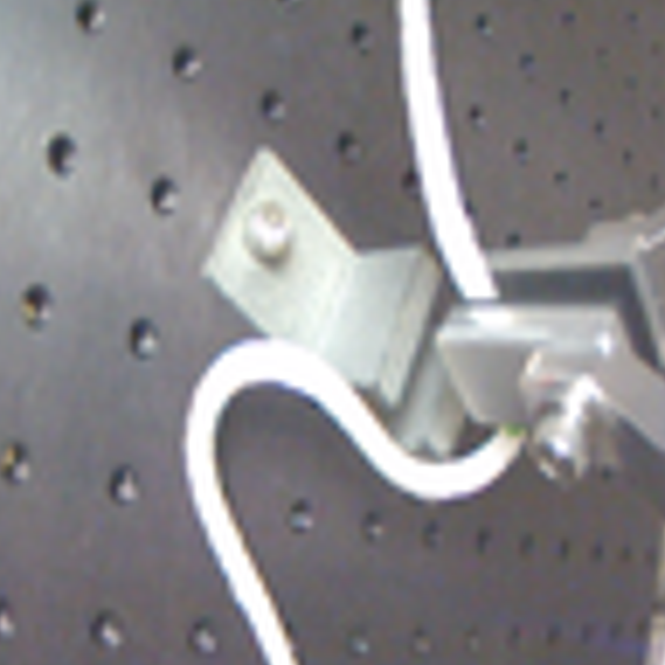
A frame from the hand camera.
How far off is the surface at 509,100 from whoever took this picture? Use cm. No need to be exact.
23
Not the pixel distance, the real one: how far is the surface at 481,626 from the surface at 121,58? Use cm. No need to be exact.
17
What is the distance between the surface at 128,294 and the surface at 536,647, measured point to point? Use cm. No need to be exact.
18
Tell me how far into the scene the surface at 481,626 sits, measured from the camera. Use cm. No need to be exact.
23
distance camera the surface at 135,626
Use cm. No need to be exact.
15
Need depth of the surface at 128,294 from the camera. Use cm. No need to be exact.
15
